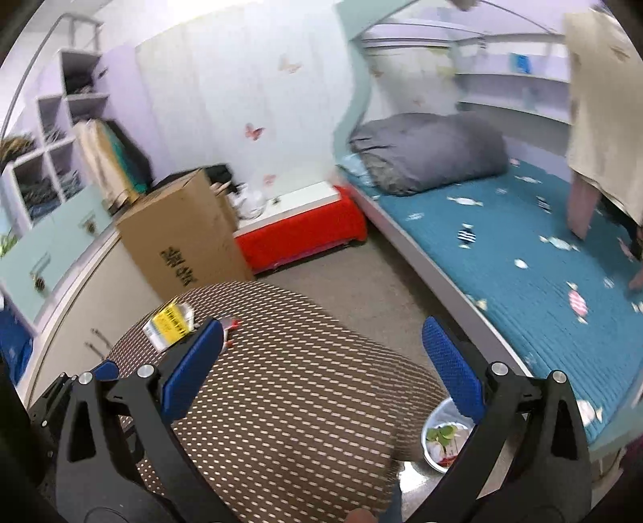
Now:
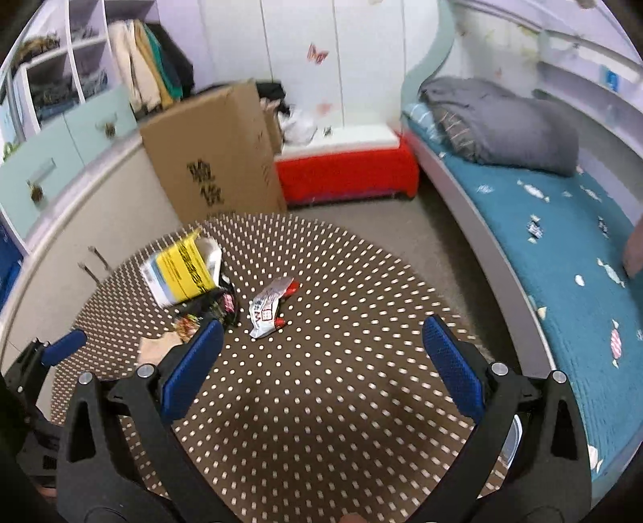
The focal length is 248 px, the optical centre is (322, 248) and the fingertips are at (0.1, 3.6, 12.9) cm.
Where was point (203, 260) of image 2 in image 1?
[183, 316]
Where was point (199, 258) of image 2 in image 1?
[180, 315]
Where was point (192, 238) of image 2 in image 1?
[172, 303]
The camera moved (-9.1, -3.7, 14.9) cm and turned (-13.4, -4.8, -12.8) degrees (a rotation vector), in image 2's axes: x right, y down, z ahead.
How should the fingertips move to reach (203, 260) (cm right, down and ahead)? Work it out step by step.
Same point in image 1: (183, 316)
Lens distortion: too large to triangulate
Depth by eye ≈ 25.4 cm
Right of the camera ≈ -13.3 cm
Down from the camera ≈ 1.4 cm
Offset = (right, down, depth) - fingertips = (-13.3, 1.4, 25.4) - (0.1, 3.6, 12.9) = (-13.4, -2.2, 12.5) cm
Would closing now pinch that exact spot? no
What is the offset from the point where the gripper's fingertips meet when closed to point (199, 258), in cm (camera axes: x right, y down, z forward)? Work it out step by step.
Same point in image 1: (180, 315)
Lens distortion: too large to triangulate
Depth by eye ≈ 22.5 cm
Right of the camera ≈ -12.3 cm
Down from the camera ≈ 1.1 cm
Offset = (right, down, depth) - fingertips = (-12.3, 1.1, 22.5) - (0.1, 3.6, 12.9) = (-12.4, -2.5, 9.6) cm
Would closing now pinch that exact spot? no
